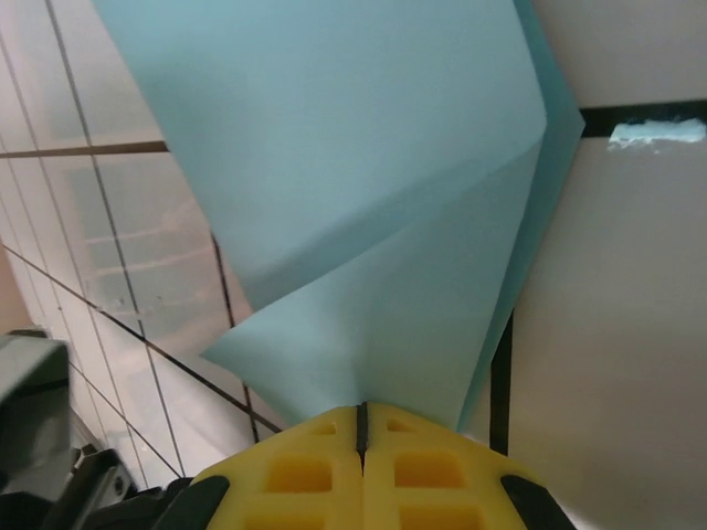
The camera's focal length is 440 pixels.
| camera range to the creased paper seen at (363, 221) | 9.3 centimeters |
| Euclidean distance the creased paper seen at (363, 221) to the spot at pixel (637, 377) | 5.6 centimeters |
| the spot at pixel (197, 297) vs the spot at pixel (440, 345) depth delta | 8.2 centimeters |
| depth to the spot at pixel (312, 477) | 7.2 centimeters |
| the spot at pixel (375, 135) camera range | 8.5 centimeters |
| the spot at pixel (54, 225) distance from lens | 29.8 centimeters |
